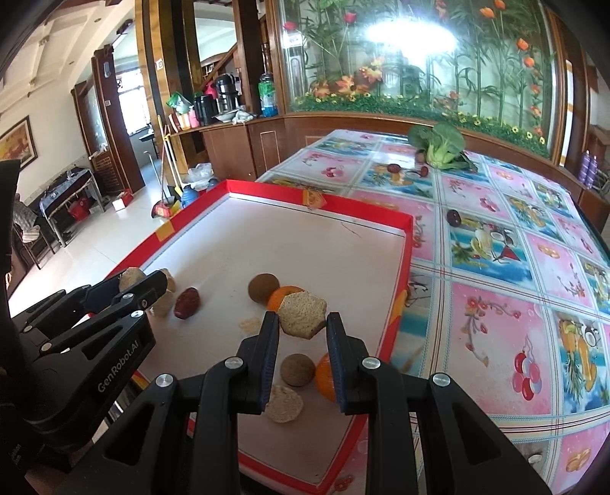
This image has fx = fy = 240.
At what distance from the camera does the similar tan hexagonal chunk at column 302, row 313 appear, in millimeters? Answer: 117 mm
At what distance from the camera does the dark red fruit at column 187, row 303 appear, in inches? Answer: 6.8 in
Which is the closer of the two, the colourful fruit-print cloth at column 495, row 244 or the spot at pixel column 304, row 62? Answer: the colourful fruit-print cloth at column 495, row 244
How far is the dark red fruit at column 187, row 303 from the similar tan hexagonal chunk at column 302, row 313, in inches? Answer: 4.3 in
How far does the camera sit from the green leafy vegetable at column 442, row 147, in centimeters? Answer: 37.9 cm
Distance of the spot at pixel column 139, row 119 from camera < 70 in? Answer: no
